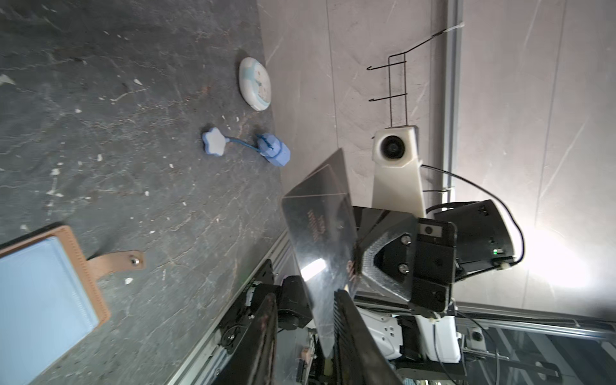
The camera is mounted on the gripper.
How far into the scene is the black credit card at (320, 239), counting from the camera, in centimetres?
9.6 centimetres.
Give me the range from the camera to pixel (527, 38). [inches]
18.8 inches.
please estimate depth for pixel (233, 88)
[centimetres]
45.9 centimetres.
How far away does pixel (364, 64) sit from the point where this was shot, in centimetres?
58.9 centimetres.
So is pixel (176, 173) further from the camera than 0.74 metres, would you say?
No.
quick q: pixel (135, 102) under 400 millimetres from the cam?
Yes.
